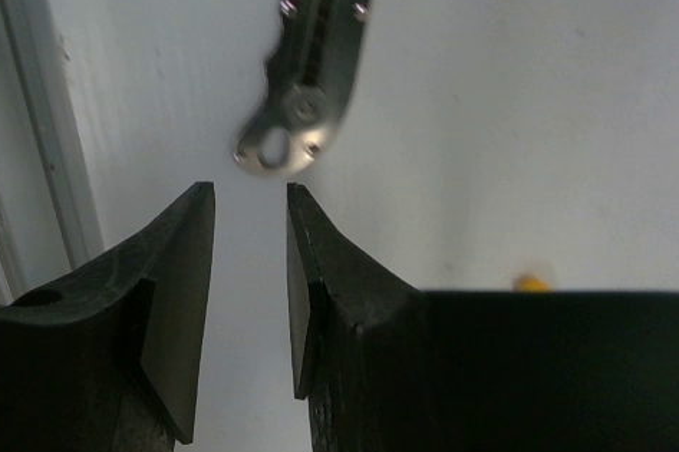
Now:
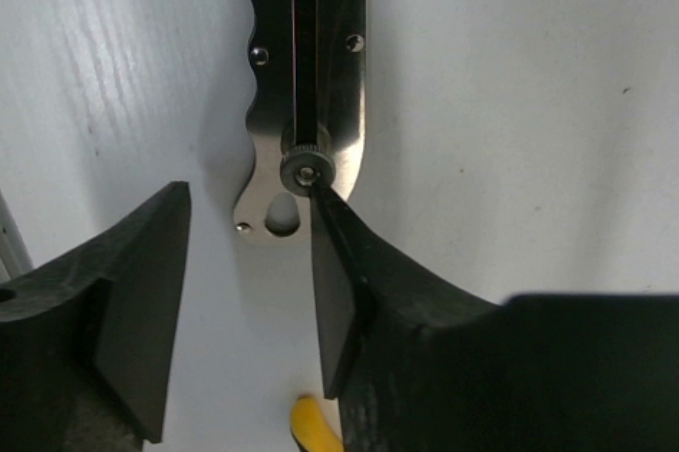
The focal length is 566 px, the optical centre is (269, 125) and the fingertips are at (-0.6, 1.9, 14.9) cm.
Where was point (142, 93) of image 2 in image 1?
[206, 24]
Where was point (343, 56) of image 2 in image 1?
[350, 22]
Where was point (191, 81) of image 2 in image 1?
[238, 15]
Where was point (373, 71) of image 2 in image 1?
[367, 34]
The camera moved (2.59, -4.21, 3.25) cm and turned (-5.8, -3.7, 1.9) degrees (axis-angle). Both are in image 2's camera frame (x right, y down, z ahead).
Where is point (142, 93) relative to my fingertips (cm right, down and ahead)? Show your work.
In image 1: (206, 24)
Lens distortion: small
With the camera's turn undone = (206, 24) rotated by (5.8, 3.7, -1.9) degrees = (237, -34)
Shift in y = -34 - 93 = -127 px
Pixels from centre = -34 - 125 = -159 px
Depth = (focal length * move down - pixels from centre * move ahead) / shift = (566 * (-4.21) - (-159) * 3.25) / (-127) = (-2382.86 - (-516.75)) / (-127) = -1866.11 / (-127) = 14.7 cm
Right of the camera = (x - centre x) * depth / focal length = (142 - 269) * 14.7 / 566 = -3.3 cm
Down from the camera = (y - centre y) * depth / focal length = (93 - 125) * 14.7 / 566 = -0.8 cm
Offset = (right, down, depth) - fingertips = (-3.3, -0.8, 14.7) - (-0.6, 1.9, 14.9) = (-2.7, -2.7, -0.2) cm
Between the fingers? no
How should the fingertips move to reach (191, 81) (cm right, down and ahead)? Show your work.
In image 1: (238, 15)
Lens distortion: small
With the camera's turn undone = (238, 15) rotated by (5.8, 3.7, -1.9) degrees = (270, -45)
Shift in y = -45 - 81 = -126 px
Pixels from centre = -45 - 125 = -170 px
Depth = (focal length * move down - pixels from centre * move ahead) / shift = (566 * (-4.21) - (-170) * 3.25) / (-126) = (-2382.86 - (-552.5)) / (-126) = -1830.36 / (-126) = 14.5 cm
Right of the camera = (x - centre x) * depth / focal length = (191 - 269) * 14.5 / 566 = -2.0 cm
Down from the camera = (y - centre y) * depth / focal length = (81 - 125) * 14.5 / 566 = -1.1 cm
Offset = (right, down, depth) - fingertips = (-2.0, -1.1, 14.5) - (-0.6, 1.9, 14.9) = (-1.4, -3.0, -0.4) cm
Between the fingers? no
